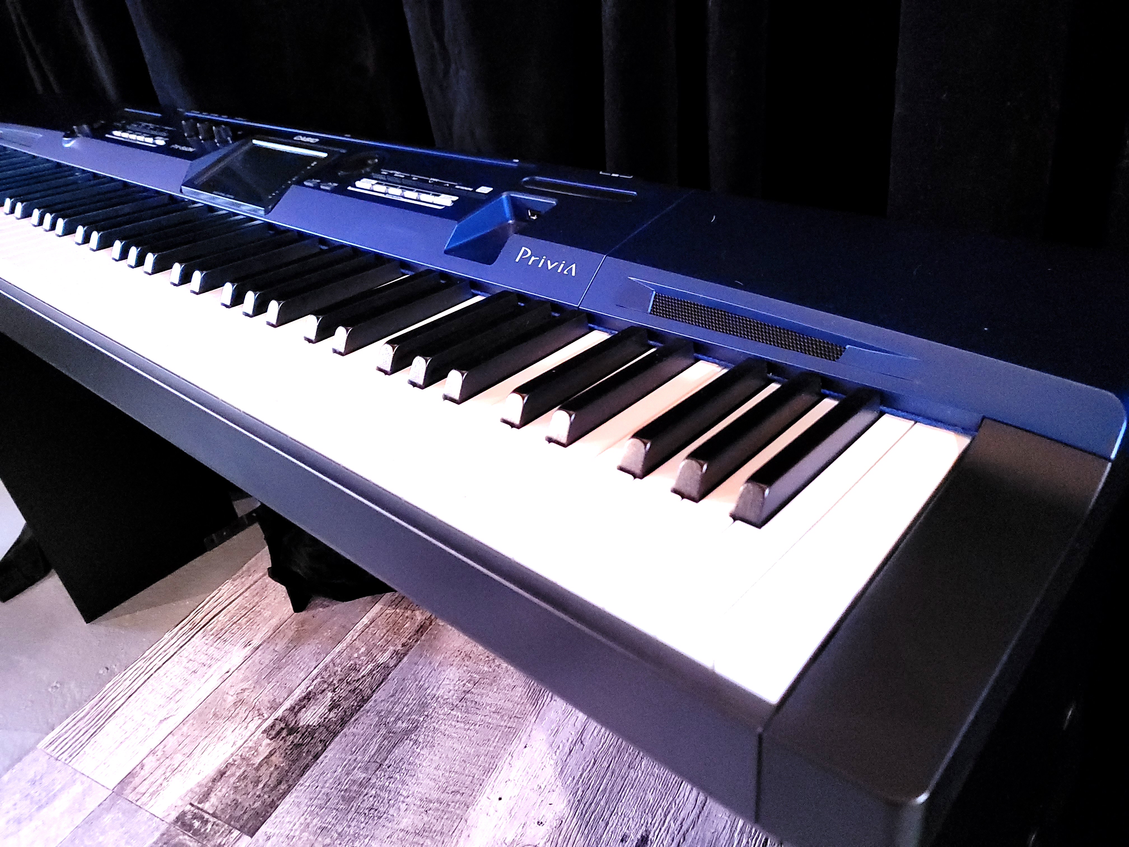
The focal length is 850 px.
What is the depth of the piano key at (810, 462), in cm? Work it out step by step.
Opposite edges: (734, 519), (875, 391)
Real span ≈ 7.6 cm
Span in pixels = √((875 - 734)² + (519 - 391)²) = 190 px
Distance from the camera = focal length · real span / span in pixels = 850 · 7.6 / 190 = 34.0 cm
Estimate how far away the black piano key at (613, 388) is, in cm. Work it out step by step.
Opposite edges: (546, 438), (692, 344)
Real span ≈ 8.2 cm
Span in pixels = √((692 - 546)² + (438 - 344)²) = 174 px
Distance from the camera = focal length · real span / span in pixels = 850 · 8.2 / 174 = 40.1 cm
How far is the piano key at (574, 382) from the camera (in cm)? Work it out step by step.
Opposite edges: (501, 418), (646, 331)
Real span ≈ 8.3 cm
Span in pixels = √((646 - 501)² + (418 - 331)²) = 169 px
Distance from the camera = focal length · real span / span in pixels = 850 · 8.3 / 169 = 41.7 cm
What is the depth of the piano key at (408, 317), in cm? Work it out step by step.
Opposite edges: (333, 345), (468, 284)
Real span ≈ 8.7 cm
Span in pixels = √((468 - 333)² + (345 - 284)²) = 148 px
Distance from the camera = focal length · real span / span in pixels = 850 · 8.7 / 148 = 50.0 cm
